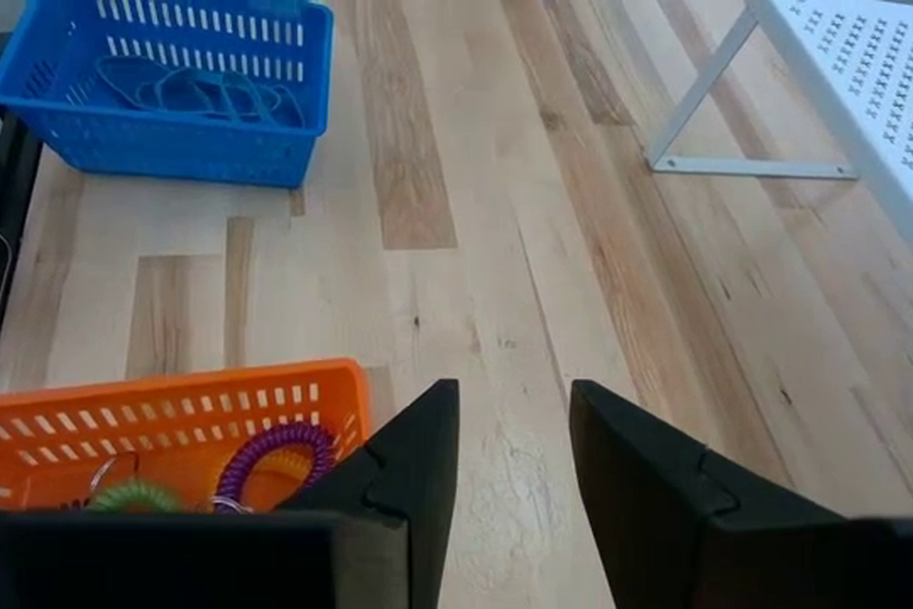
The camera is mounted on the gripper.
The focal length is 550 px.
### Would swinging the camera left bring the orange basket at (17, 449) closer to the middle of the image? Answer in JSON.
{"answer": "yes"}

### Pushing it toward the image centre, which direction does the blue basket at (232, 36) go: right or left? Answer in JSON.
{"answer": "right"}

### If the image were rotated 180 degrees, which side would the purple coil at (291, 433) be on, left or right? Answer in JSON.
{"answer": "right"}

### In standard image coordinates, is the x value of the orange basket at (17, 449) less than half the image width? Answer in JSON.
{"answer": "yes"}

